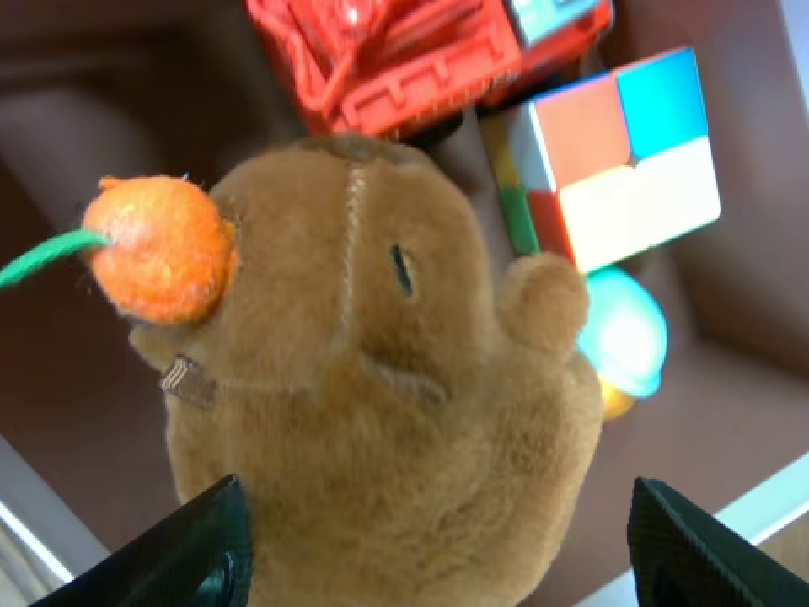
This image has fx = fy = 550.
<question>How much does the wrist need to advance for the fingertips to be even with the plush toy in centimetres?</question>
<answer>Approximately 0.8 cm</answer>
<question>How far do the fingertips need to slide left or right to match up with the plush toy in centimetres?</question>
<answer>Left: 1.1 cm</answer>
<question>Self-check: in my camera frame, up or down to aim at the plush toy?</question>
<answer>Up</answer>
